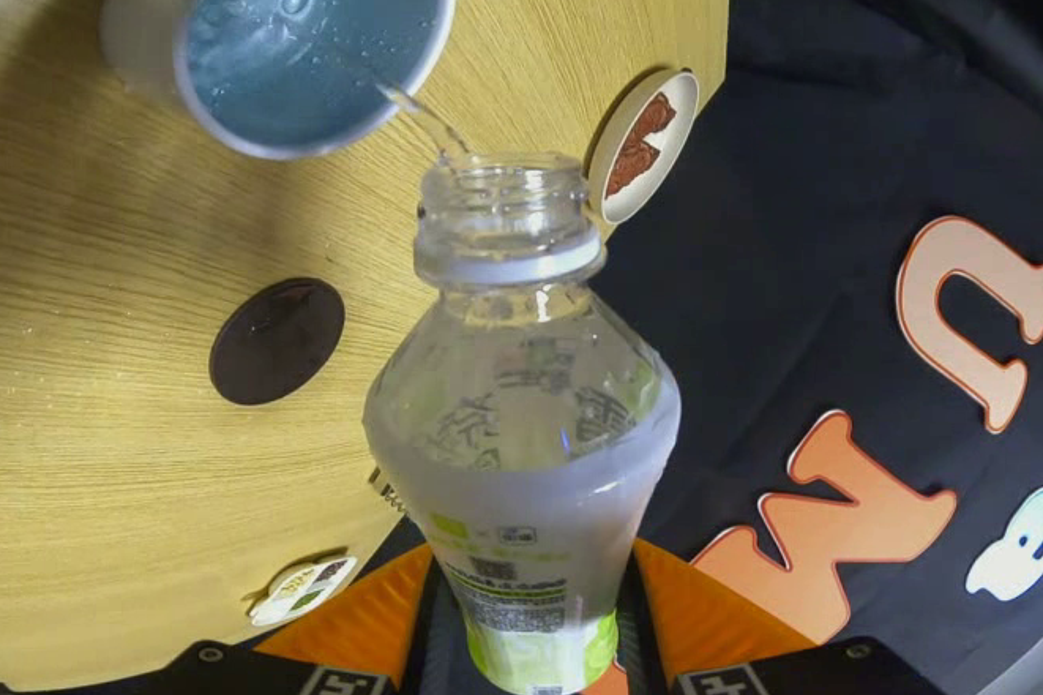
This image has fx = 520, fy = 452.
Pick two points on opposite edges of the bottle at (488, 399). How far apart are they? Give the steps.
True span ~ 5.7 cm
Edges: (371, 385), (679, 423)
Apparent span = sqrt((679 - 371)**2 + (423 - 385)**2) = 310 px
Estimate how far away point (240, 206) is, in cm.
22.6
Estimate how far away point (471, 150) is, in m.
0.361
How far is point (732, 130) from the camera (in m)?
0.721
